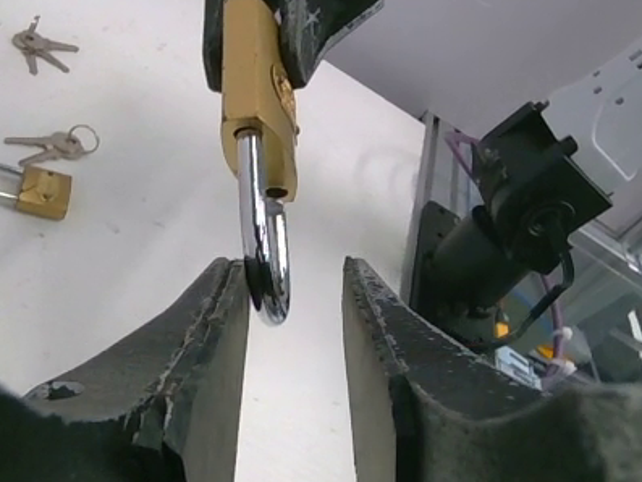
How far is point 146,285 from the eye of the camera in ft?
1.138

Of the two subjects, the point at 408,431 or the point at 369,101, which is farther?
the point at 369,101

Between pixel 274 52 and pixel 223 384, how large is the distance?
9.7 centimetres

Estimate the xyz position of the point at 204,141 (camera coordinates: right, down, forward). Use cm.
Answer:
(-8.7, -7.4, 46.6)

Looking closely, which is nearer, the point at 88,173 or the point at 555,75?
the point at 88,173

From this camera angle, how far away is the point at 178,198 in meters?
0.408

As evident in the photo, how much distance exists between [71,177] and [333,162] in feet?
0.810

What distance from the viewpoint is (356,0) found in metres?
0.219

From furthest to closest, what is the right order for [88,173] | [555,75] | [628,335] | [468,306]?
[555,75], [628,335], [468,306], [88,173]

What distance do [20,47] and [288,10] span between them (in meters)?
0.332

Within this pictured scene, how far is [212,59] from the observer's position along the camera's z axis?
0.575ft

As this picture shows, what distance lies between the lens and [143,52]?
1.660ft

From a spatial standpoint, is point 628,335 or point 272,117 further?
point 628,335

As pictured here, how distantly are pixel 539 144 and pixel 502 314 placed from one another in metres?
0.151

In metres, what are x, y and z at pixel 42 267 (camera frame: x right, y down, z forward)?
(-0.142, 0.014, 0.318)

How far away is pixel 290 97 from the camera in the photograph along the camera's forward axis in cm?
17.1

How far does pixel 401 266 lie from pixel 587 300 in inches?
12.06

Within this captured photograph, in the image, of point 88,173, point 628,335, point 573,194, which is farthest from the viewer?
point 628,335

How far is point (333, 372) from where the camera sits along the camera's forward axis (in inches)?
14.91

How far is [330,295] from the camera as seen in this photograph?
425 millimetres

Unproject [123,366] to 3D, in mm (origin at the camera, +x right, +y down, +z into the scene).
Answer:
(-26, 16, 83)

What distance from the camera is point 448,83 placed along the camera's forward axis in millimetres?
733

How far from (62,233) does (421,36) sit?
50.0 centimetres
